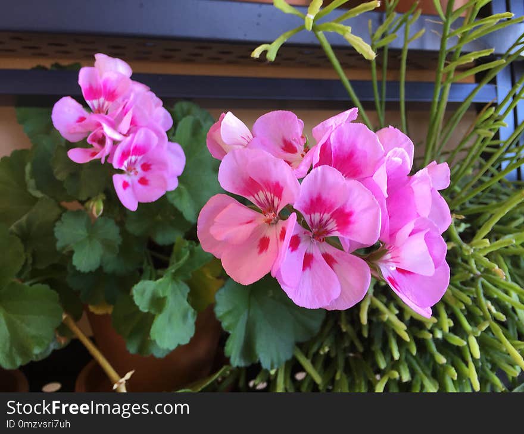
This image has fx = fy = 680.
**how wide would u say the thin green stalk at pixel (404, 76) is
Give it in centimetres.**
0.3 centimeters.

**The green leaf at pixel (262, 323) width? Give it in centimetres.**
6.3 centimeters.

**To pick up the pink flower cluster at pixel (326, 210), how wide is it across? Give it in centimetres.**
10.0 centimeters.

